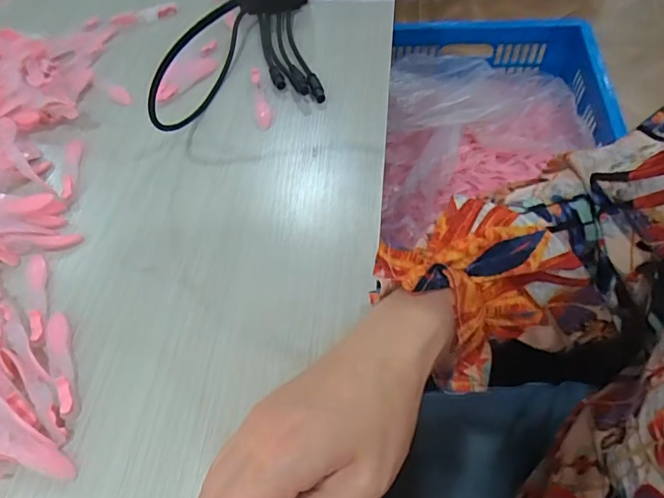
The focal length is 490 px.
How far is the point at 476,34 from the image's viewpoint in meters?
1.079

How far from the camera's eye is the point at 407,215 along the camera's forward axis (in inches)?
35.14

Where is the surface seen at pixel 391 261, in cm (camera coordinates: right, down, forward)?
(3.4, 0.8, 29.3)

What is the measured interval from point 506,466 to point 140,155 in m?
0.420

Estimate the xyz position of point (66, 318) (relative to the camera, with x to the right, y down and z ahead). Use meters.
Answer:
(-0.183, 0.048, 0.321)

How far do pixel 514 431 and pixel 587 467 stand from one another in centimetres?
13.5

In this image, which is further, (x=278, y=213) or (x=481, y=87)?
(x=481, y=87)

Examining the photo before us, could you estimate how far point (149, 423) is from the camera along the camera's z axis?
0.932 ft

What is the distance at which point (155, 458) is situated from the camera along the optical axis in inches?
10.80

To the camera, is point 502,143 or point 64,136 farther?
point 502,143

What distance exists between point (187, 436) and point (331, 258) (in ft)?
0.498

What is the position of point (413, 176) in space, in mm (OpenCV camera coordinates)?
(147, -132, 916)

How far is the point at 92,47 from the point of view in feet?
1.687

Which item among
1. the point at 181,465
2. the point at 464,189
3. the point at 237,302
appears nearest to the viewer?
the point at 181,465

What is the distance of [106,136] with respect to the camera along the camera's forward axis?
434mm

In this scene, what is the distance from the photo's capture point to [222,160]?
41.1 centimetres

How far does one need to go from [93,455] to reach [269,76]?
1.166ft

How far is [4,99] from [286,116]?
0.877 feet

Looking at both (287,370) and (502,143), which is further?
(502,143)

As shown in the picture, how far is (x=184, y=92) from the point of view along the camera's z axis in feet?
1.557

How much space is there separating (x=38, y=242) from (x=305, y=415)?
26.8 centimetres

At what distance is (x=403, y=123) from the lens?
96.9cm

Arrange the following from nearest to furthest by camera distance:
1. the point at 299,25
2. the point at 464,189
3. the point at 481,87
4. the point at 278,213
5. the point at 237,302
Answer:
the point at 237,302, the point at 278,213, the point at 299,25, the point at 464,189, the point at 481,87
